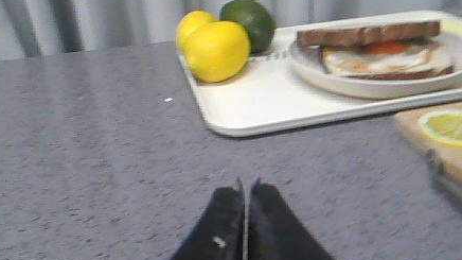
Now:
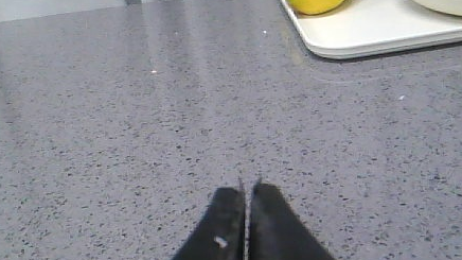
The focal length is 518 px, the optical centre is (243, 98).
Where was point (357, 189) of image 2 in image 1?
out of view
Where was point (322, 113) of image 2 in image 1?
hidden
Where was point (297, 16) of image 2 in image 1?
[198, 85]
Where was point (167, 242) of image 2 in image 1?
out of view
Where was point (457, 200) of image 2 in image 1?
out of view
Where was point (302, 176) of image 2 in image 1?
out of view
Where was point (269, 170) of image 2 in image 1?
out of view
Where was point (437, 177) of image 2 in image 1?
out of view
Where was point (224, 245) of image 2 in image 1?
on the gripper
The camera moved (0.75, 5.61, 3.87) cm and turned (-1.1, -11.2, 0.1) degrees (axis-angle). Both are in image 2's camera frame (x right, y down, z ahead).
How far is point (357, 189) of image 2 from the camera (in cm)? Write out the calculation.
Match in image 1: out of view, so can't triangulate
Depth ≈ 25.8 cm
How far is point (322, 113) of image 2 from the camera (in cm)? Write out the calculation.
Match in image 1: hidden, so can't triangulate
Depth ≈ 33.7 cm
